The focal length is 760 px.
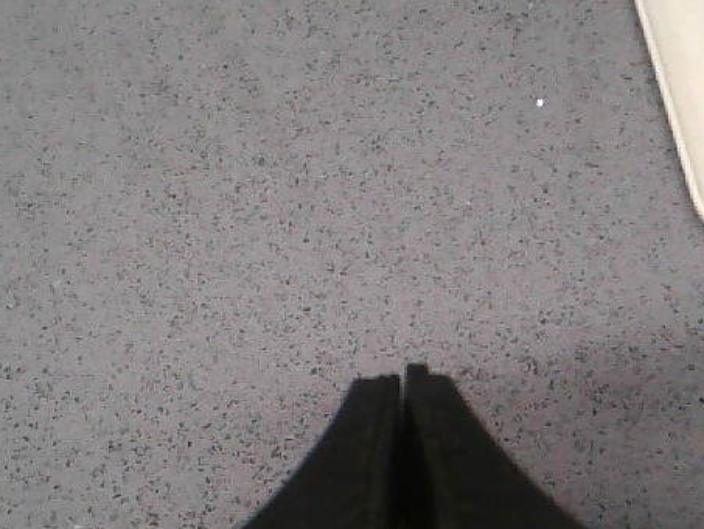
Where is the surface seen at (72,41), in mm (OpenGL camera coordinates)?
(-168, 134, -471)

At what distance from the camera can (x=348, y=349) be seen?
34.5cm

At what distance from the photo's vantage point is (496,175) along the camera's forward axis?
1.173 ft

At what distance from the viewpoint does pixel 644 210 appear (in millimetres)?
330

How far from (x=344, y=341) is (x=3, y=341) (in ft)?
0.587

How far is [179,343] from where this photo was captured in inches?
14.59

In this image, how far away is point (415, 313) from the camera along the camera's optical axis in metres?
0.342

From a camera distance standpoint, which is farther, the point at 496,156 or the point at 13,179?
the point at 13,179

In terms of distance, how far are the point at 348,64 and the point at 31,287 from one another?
0.201 metres

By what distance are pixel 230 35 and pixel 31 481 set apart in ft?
0.832

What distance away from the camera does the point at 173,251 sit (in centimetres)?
39.2

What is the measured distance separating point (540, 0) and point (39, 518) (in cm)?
34.6

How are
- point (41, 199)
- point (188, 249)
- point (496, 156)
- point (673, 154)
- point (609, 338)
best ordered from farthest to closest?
point (41, 199), point (188, 249), point (496, 156), point (673, 154), point (609, 338)

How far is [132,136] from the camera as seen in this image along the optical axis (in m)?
0.429

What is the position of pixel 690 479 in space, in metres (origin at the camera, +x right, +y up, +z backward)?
(0.129, -0.082, -0.285)

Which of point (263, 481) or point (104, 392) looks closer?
point (263, 481)

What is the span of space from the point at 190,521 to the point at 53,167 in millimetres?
215

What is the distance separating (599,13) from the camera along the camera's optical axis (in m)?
0.376

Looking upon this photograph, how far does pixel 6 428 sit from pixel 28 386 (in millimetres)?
21

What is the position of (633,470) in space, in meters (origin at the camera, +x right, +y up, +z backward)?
(0.109, -0.080, -0.292)

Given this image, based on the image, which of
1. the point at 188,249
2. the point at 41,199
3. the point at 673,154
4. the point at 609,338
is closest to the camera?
the point at 609,338

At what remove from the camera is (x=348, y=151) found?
386mm
